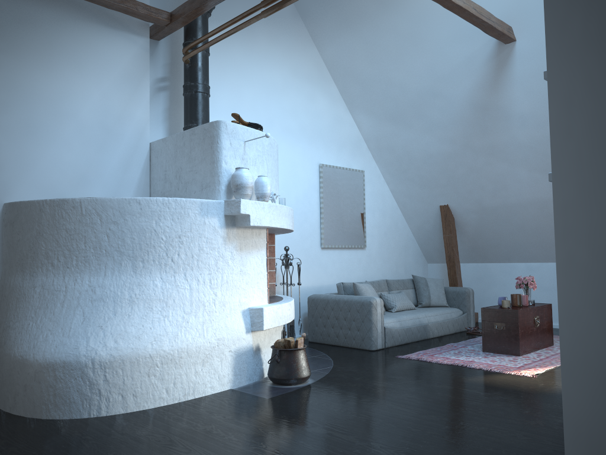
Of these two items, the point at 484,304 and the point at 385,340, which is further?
the point at 484,304

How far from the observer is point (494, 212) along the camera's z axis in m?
7.70

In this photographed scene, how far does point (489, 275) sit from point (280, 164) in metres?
3.93

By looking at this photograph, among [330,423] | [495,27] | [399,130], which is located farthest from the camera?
[399,130]

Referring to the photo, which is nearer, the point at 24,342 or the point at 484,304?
the point at 24,342

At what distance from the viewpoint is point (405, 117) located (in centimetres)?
746

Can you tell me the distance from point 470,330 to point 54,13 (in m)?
6.21

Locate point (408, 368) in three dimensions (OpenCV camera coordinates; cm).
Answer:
(102, 136, 508)

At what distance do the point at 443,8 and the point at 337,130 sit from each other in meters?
2.26

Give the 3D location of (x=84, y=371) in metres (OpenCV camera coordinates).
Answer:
(-1.52, 1.00, 3.66)

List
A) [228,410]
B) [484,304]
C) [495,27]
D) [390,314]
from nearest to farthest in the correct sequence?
[228,410] < [495,27] < [390,314] < [484,304]

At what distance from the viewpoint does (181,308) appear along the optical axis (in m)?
4.17

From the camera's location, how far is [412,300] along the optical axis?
762 centimetres

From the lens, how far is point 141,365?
151 inches

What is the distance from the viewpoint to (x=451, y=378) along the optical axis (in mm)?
4629

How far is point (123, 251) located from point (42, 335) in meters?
0.83

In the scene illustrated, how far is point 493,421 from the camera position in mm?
3405

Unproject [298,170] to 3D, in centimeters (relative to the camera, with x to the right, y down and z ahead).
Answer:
(-6, -78, 715)

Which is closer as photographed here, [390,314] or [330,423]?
[330,423]

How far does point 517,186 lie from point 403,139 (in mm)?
1719

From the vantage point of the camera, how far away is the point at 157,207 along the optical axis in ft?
13.9

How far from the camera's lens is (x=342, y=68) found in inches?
296

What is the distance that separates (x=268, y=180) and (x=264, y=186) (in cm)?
8
